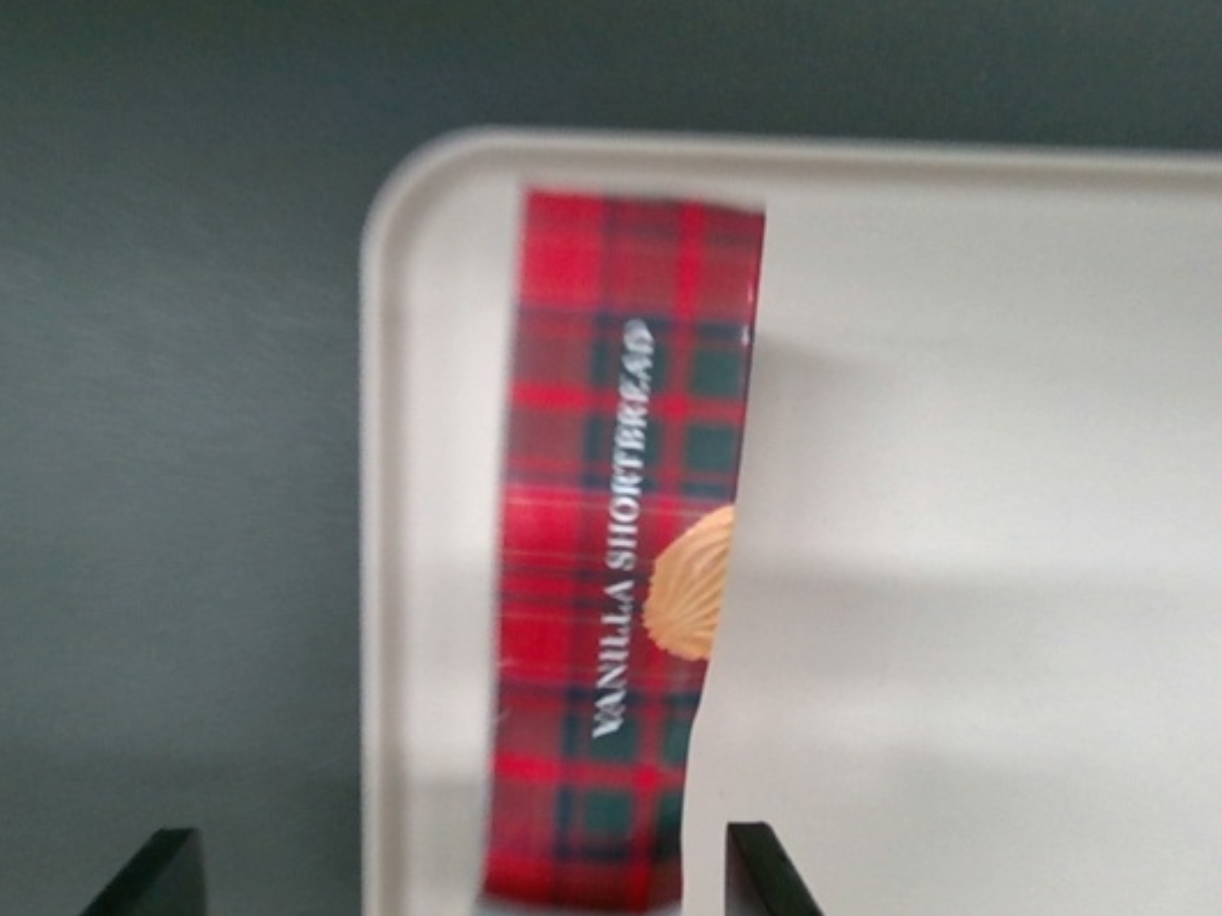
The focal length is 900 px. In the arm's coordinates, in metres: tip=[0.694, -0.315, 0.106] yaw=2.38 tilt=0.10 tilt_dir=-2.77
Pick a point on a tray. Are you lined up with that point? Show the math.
Tray: at (981, 682)
Where the gripper would land: (466, 708)
Offset right in the picture: about 0.150 m
Offset up in the picture: about 0.004 m
Picture right, in the arm's axes = (cos(yaw), sin(yaw)) = (cos(2.38), sin(2.38)) = (-0.724, 0.690)
Picture up, in the arm's axes = (-sin(yaw), cos(yaw)) = (-0.690, -0.724)
Move = offset right * picture right + offset up * picture up = 0.150 * (-0.724, 0.690) + 0.004 * (-0.690, -0.724) = (-0.111, 0.101) m
Goal = tip + move = (0.694, -0.315) + (-0.111, 0.101) = (0.583, -0.214) m
Distance to move = sqrt((-0.111)^2 + 0.101^2) = 0.150 m
Lined up (within 0.02 m)? 0.150 >= 0.02, so no
